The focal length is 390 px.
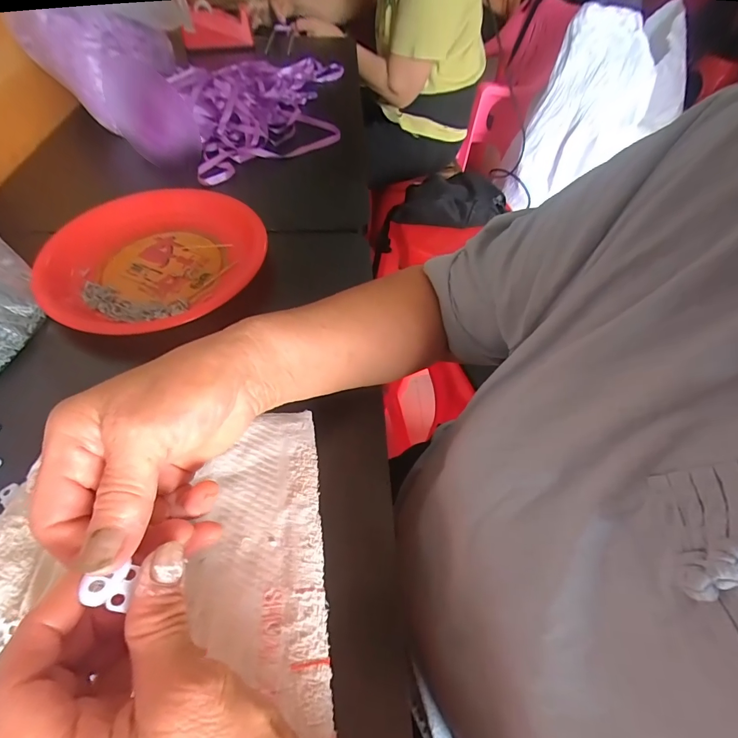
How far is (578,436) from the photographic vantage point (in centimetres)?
20.2

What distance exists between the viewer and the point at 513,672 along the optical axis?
0.208 m

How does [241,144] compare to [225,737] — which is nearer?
[225,737]

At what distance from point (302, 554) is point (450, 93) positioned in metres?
1.086

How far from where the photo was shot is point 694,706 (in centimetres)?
15.0

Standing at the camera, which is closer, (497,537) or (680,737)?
(680,737)

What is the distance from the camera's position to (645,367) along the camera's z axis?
7.34 inches

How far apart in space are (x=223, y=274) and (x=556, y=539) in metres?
0.385

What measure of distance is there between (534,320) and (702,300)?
0.300 ft

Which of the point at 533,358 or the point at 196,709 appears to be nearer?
the point at 196,709

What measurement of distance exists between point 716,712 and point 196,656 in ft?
0.641

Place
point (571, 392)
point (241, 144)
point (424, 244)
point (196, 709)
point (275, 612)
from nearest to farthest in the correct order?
point (196, 709), point (571, 392), point (275, 612), point (241, 144), point (424, 244)

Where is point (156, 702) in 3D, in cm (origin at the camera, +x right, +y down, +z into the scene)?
(-7.4, 11.5, 13.6)

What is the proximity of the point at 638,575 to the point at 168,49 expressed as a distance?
2.952 feet

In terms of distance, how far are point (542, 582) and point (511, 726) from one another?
82mm

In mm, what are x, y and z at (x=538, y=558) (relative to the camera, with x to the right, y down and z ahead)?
(89, 99, 205)

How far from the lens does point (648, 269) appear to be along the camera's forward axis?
19.0 cm

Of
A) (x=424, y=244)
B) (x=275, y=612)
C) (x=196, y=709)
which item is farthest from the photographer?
(x=424, y=244)

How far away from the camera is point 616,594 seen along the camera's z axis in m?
0.178

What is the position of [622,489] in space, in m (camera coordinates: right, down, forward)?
(0.118, 0.056, 0.184)

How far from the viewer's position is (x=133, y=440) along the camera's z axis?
176 millimetres

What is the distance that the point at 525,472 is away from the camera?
22.1cm

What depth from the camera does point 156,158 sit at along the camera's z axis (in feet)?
2.015
